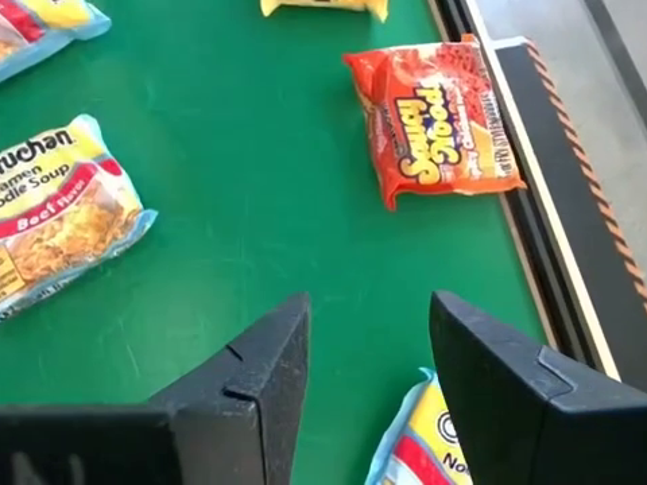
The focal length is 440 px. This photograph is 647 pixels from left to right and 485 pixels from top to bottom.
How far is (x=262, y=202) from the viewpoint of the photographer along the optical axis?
353 millimetres

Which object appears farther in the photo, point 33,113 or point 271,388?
point 33,113

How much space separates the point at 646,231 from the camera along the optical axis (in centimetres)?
122.1

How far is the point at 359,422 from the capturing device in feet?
1.024

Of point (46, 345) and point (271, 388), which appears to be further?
point (46, 345)

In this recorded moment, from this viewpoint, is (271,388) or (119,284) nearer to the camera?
(271,388)

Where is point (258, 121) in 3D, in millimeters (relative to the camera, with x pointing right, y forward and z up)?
(-55, 373, 102)

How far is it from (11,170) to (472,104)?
348 millimetres

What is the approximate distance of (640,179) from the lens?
4.158ft

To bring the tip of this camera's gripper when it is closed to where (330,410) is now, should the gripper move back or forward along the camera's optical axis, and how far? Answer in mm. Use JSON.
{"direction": "forward", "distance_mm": 204}

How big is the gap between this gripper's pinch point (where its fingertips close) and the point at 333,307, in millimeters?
227

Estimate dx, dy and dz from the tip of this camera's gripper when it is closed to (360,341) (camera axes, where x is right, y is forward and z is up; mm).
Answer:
(14, 220, -56)

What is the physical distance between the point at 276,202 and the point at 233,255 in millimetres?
54

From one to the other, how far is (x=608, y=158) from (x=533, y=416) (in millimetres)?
1501

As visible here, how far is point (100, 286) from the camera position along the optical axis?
0.325 metres

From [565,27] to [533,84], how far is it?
321 mm

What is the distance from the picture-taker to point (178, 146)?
0.361 metres

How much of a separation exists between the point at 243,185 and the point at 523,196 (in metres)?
0.232

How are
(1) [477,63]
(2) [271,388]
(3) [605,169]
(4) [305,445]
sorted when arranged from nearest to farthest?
(2) [271,388] → (4) [305,445] → (1) [477,63] → (3) [605,169]

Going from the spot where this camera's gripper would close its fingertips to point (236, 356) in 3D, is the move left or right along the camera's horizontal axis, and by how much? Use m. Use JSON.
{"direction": "left", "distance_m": 0.028}

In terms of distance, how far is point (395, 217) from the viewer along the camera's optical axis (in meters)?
0.358

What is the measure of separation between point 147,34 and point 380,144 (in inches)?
9.09

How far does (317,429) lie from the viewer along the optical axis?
1.012 ft

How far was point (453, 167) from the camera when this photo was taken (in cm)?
33.3

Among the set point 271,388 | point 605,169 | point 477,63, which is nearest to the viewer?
point 271,388

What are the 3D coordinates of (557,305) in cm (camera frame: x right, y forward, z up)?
(18.5, 33.8, -5.0)

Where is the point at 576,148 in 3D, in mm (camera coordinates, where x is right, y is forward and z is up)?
(739, 1246, 274)
